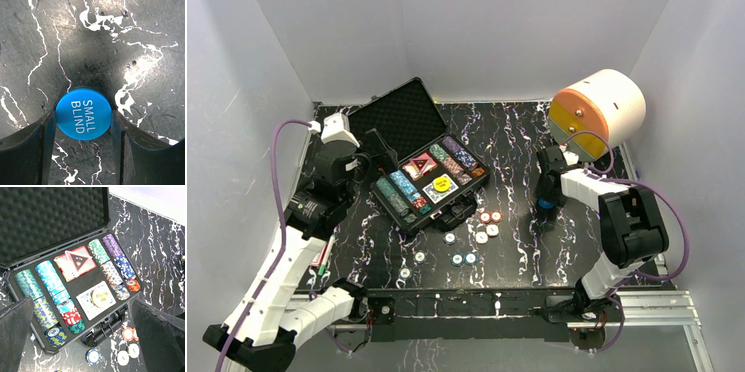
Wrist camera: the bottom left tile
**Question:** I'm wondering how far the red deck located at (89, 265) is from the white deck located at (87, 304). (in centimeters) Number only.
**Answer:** 10.1

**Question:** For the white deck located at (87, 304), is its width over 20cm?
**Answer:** no

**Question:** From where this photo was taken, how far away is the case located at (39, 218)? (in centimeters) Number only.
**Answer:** 38.5

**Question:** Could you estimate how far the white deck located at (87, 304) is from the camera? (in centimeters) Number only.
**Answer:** 40.4

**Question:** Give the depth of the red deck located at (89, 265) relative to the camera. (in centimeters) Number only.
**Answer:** 43.2

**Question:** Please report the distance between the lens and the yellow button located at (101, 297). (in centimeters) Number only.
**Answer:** 40.6

